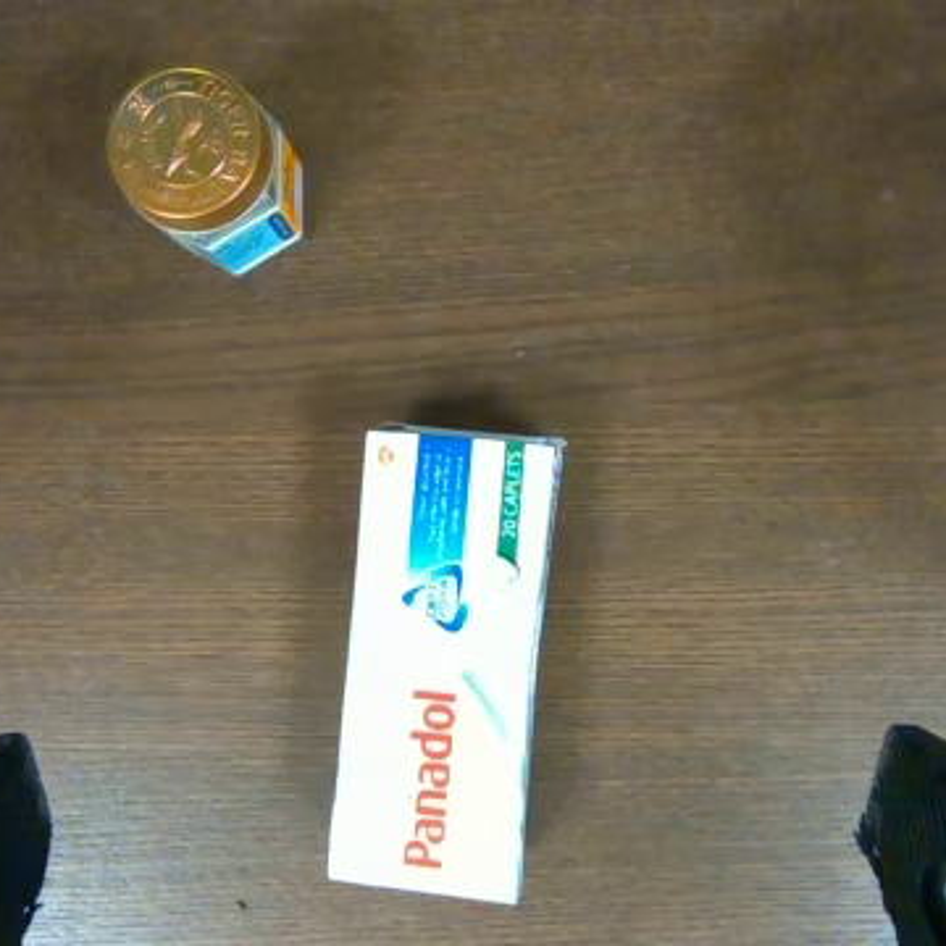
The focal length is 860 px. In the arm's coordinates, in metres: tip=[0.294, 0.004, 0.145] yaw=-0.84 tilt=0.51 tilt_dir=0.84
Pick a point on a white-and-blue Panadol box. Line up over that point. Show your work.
White-and-blue Panadol box: pixel (458, 487)
Going straight down, the gripper lands at: (488, 633)
Offset right in the picture: about -0.008 m
Offset up in the picture: about 0.038 m
Picture right, in the arm's axes = (cos(yaw), sin(yaw)) = (cos(-0.84), sin(-0.84)) = (0.667, -0.745)
Picture up, in the arm's axes = (-sin(yaw), cos(yaw)) = (0.745, 0.667)
Move = offset right * picture right + offset up * picture up = -0.008 * (0.667, -0.745) + 0.038 * (0.745, 0.667) = (0.023, 0.031) m
New position = tip + move = (0.294, 0.004) + (0.023, 0.031) = (0.317, 0.035) m
Distance to move = sqrt(0.023^2 + 0.031^2) = 0.039 m
Already lined up (within 0.02 m)? 0.039 >= 0.02, so no
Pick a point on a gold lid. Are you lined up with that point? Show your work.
Gold lid: pixel (185, 135)
Going straight down, the gripper lands at: (488, 633)
Offset right in the picture: about -0.075 m
Offset up in the picture: about 0.122 m
Picture right, in the arm's axes = (cos(yaw), sin(yaw)) = (cos(-0.84), sin(-0.84)) = (0.667, -0.745)
Picture up, in the arm's axes = (-sin(yaw), cos(yaw)) = (0.745, 0.667)
Move = offset right * picture right + offset up * picture up = -0.075 * (0.667, -0.745) + 0.122 * (0.745, 0.667) = (0.041, 0.137) m
New position = tip + move = (0.294, 0.004) + (0.041, 0.137) = (0.335, 0.141) m
Distance to move = sqrt(0.041^2 + 0.137^2) = 0.143 m
Lined up (within 0.02 m)? 0.143 >= 0.02, so no
